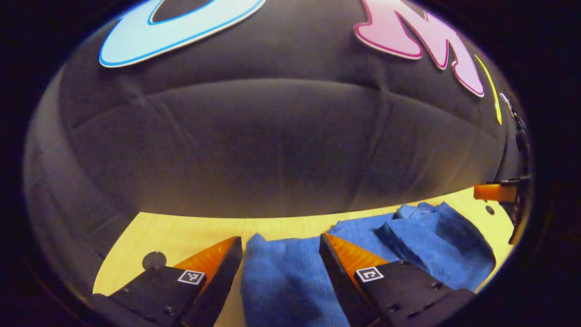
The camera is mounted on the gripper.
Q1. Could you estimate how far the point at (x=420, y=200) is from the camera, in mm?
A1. That's 313 mm.

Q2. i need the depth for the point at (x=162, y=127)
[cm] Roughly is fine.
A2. Its depth is about 17 cm.

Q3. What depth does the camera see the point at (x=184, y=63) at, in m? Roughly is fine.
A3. Roughly 0.14 m.

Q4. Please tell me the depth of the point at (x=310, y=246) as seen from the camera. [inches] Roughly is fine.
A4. Roughly 9 in.

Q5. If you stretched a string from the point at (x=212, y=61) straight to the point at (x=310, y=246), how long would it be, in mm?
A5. My estimate is 309 mm.

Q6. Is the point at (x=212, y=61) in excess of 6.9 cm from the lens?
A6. yes

